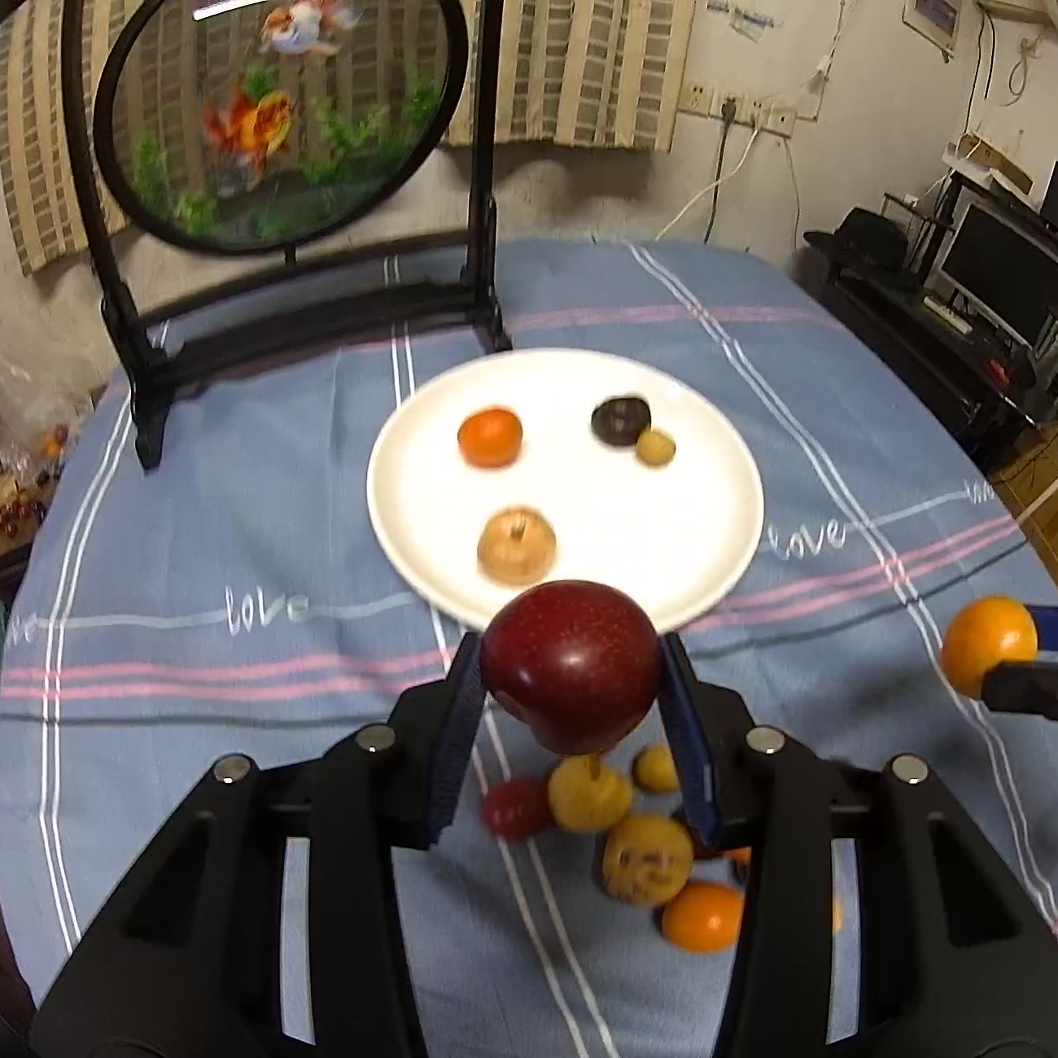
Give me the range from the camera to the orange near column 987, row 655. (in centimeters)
11.1 centimeters.
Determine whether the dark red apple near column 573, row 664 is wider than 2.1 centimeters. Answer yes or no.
Yes.
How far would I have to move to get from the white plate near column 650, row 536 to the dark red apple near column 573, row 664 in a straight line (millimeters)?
228 millimeters.
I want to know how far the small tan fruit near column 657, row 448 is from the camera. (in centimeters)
34.1 centimeters.
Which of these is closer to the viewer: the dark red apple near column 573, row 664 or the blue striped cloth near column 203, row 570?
The dark red apple.
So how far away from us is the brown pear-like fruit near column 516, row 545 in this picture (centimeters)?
26.7 centimeters.
